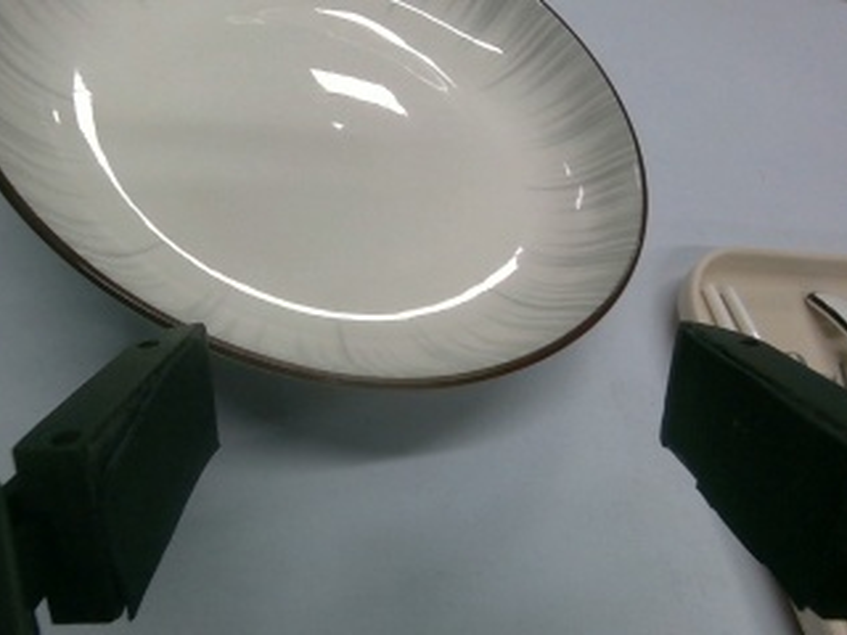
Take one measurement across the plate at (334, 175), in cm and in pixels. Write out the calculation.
Real size ≈ 15.9 cm
Opposite edges: (3, 193), (644, 193)
Size in the image = 644 − 3 = 641 px
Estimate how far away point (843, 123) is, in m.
0.31
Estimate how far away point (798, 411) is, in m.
0.07
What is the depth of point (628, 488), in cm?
15.9
